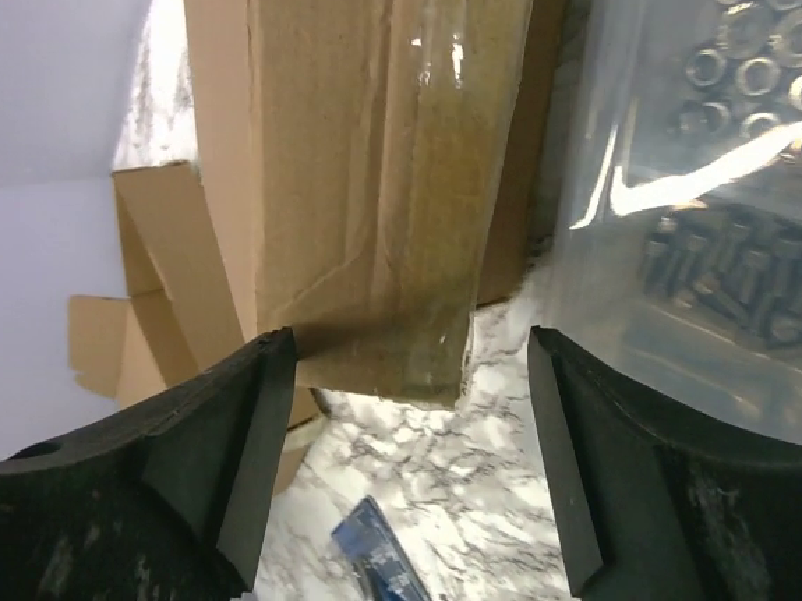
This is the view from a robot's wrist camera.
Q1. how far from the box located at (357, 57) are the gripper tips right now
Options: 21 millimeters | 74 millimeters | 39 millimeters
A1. 74 millimeters

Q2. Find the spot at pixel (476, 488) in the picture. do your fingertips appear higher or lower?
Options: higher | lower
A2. higher

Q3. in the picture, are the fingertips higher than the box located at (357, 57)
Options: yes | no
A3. no

